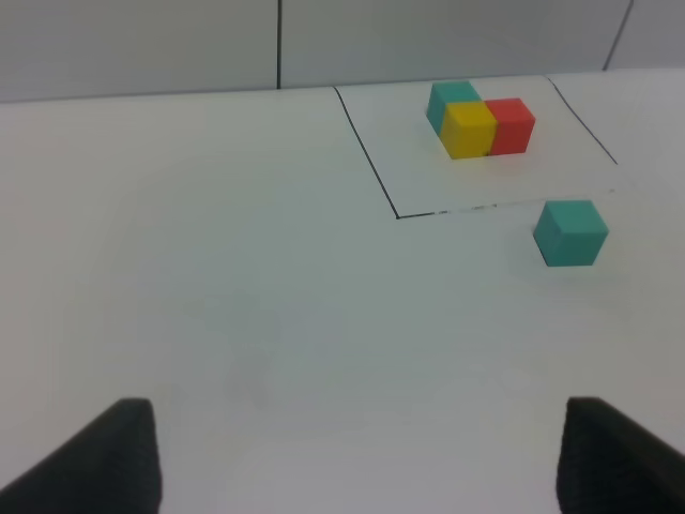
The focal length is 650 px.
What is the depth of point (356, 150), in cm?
62.0
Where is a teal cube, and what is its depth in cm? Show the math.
Pixel: (569, 231)
Edge pixels: (533, 233), (607, 233)
Span in the image = 607 - 533 = 74 px
Actual span ≈ 5.8 cm
Depth = focal length × actual span / span in the image = 650 × 5.8 / 74 = 50.9 cm
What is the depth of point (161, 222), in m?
0.535
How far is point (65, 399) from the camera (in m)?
0.413
